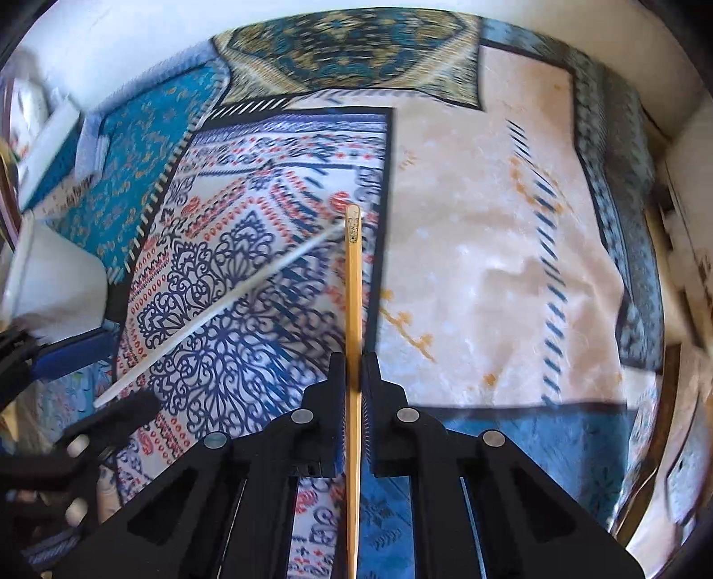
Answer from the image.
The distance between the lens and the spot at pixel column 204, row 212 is 155 mm.
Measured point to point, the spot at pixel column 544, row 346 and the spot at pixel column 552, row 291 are 31 mm apart.
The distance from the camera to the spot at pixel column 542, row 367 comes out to 115 mm.
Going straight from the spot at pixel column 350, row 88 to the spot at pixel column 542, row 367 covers 235 mm.
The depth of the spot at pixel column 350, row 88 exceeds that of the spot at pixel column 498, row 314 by 57 mm.
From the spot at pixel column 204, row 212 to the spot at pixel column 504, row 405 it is 205 mm.
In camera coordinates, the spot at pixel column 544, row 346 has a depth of 117 mm.
